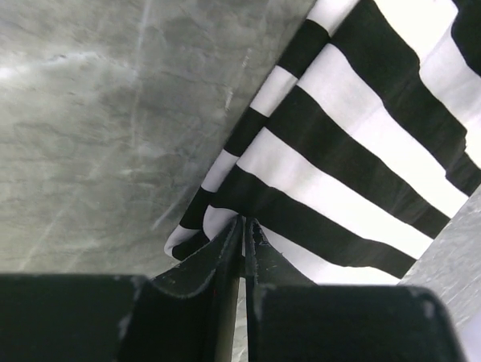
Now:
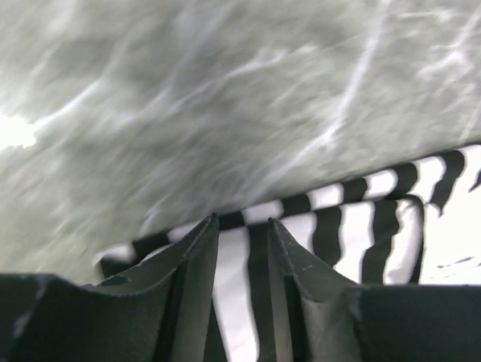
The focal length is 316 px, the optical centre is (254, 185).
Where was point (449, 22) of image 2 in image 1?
out of view
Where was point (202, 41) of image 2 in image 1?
out of view
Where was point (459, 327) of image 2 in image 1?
on the gripper
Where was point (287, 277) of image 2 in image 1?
on the gripper
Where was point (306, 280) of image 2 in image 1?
on the gripper
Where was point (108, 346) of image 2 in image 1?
on the gripper
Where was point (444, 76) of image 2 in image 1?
out of view
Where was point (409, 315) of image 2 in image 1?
on the gripper
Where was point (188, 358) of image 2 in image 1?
on the gripper
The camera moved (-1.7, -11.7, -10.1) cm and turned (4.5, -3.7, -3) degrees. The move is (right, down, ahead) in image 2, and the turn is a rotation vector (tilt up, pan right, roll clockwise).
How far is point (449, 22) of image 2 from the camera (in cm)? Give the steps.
Match in image 1: out of view, so can't triangulate
Depth by eye ~ 16.2 cm
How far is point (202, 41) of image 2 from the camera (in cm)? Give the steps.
Match in image 1: out of view, so can't triangulate
Depth by eye ~ 12.0 cm
